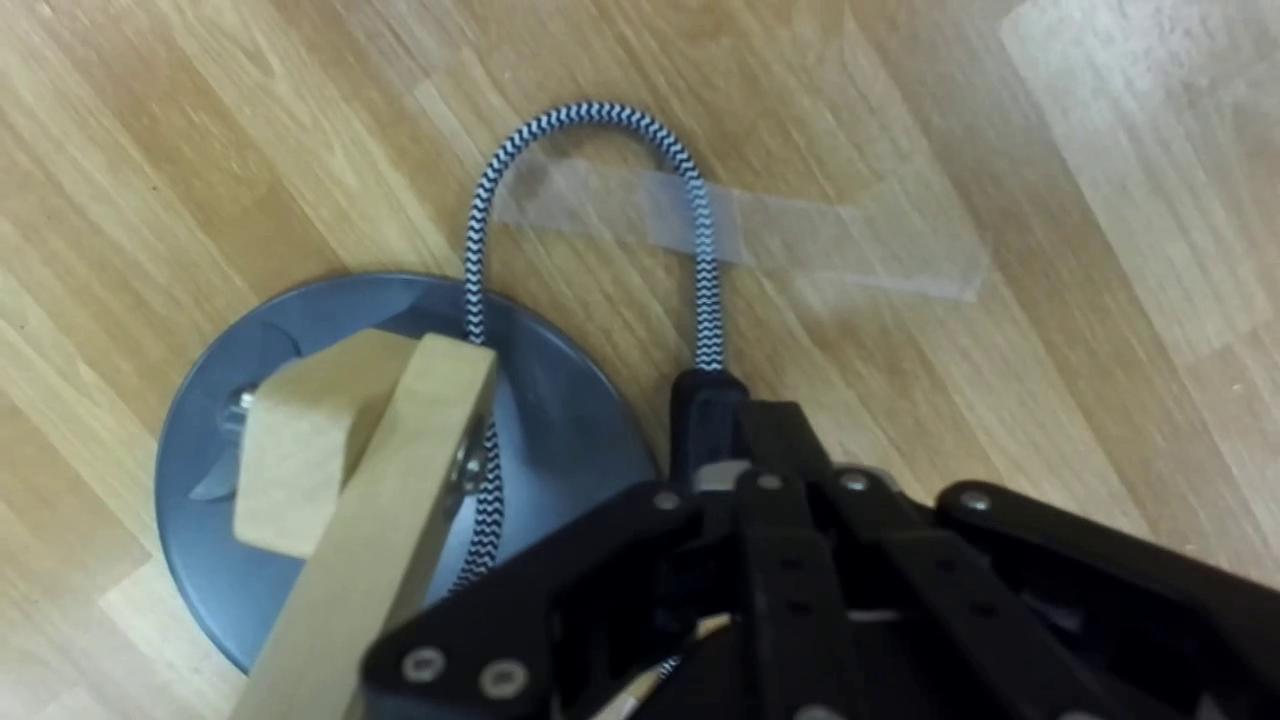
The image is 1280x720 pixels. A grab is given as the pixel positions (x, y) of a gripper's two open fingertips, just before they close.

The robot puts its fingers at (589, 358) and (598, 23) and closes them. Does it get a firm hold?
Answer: No

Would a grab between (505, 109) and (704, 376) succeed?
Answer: No

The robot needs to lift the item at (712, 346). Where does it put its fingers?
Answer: [[443, 195], [770, 325]]

